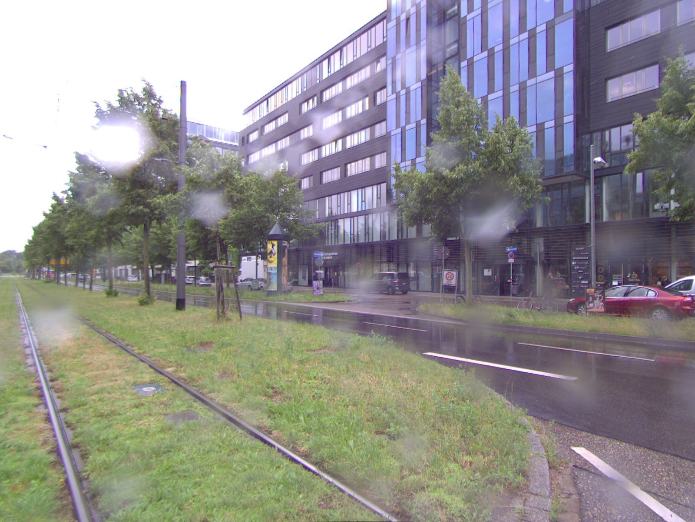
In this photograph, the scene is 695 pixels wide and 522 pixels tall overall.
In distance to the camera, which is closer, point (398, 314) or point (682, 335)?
point (682, 335)

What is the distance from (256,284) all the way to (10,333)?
95.9 ft

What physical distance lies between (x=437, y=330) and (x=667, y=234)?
16613mm

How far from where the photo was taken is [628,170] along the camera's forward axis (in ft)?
41.7

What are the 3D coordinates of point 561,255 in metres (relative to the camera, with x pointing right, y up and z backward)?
(15.10, 0.35, -29.52)

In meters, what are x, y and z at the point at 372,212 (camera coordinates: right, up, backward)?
(2.78, 5.07, -46.63)

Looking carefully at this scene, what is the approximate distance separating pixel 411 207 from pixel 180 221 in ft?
31.7

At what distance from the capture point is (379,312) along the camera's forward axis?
62.1 feet

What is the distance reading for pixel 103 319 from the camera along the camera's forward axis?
559 inches

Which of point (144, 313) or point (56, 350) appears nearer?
point (56, 350)

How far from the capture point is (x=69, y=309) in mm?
18669

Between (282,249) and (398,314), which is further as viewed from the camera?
(282,249)

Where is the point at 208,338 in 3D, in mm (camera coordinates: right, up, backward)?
(-3203, -1723, -9997)

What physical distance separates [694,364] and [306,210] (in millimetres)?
28599

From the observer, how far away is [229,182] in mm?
12977

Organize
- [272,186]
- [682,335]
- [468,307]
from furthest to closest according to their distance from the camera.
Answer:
[272,186] → [468,307] → [682,335]

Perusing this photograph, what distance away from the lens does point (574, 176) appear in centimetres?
2840

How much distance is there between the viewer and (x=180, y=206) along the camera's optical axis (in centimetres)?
1299

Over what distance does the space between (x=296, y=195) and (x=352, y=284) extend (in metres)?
17.6

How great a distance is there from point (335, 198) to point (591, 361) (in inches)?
1650

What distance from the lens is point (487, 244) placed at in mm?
34263

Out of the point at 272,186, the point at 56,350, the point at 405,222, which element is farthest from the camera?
the point at 272,186

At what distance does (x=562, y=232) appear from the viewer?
96.5 feet
